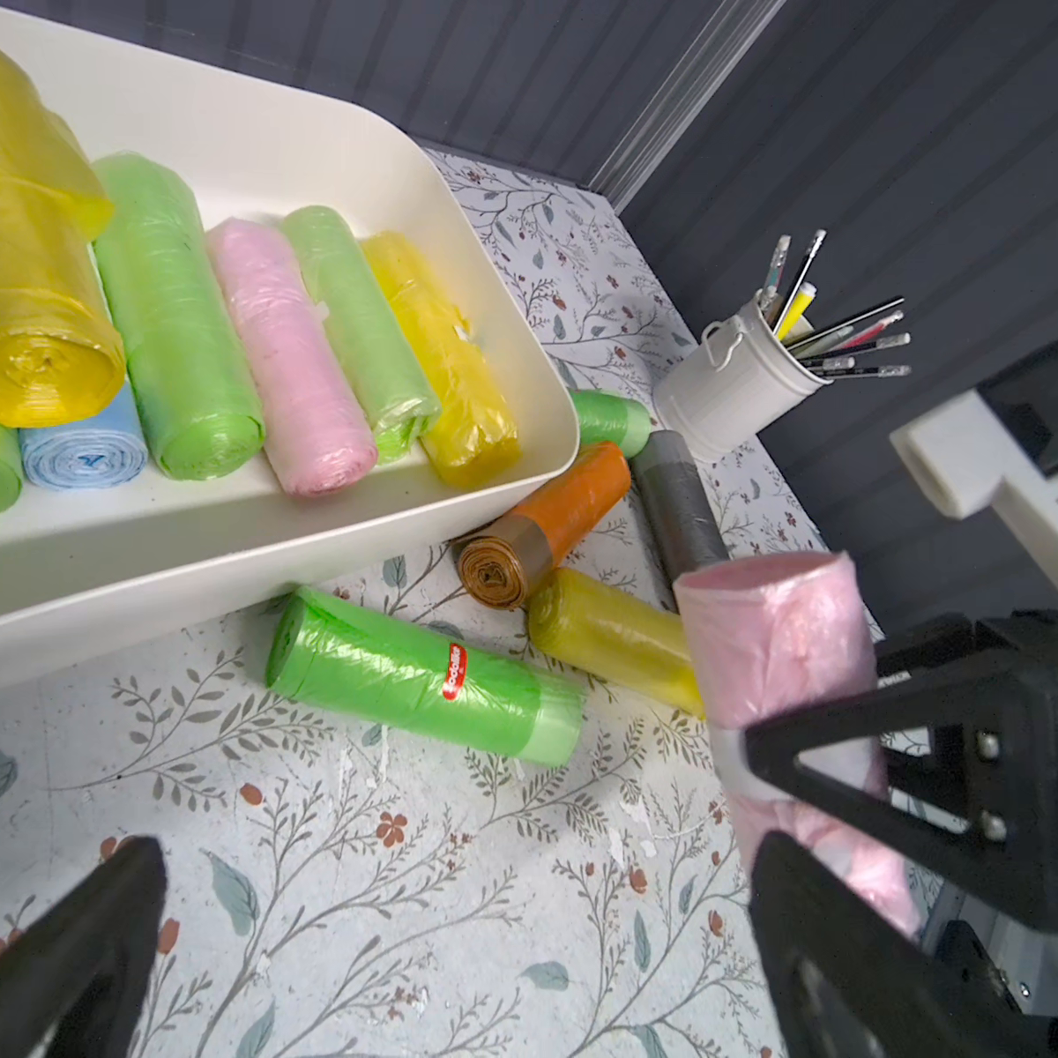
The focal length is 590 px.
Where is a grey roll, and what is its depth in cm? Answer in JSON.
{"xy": [675, 506], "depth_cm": 43.4}
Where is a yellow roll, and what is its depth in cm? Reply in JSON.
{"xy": [607, 634], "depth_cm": 32.3}
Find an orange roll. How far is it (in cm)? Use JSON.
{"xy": [552, 524], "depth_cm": 33.5}
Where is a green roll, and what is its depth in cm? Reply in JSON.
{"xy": [424, 680], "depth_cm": 25.4}
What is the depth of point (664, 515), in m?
0.43
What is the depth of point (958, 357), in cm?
53.6
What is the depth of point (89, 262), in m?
0.21
